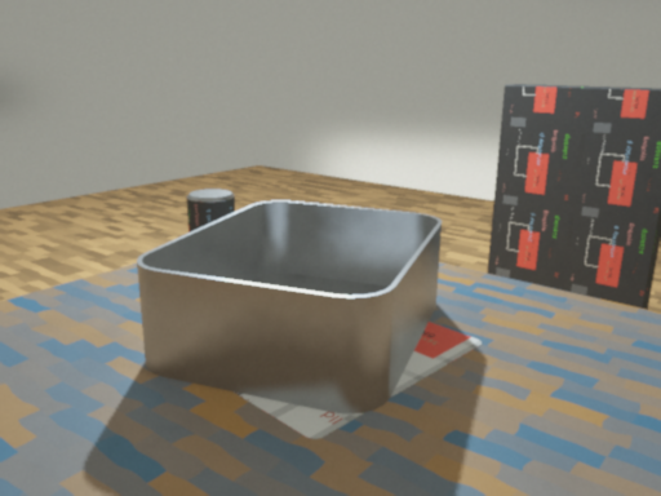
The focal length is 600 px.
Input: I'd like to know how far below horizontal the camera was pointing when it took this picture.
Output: 17 degrees
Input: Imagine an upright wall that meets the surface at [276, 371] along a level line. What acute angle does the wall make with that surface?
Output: 0 degrees
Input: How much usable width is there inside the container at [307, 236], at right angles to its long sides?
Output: 25.1 cm
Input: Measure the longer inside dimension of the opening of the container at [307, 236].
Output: 31.1 cm
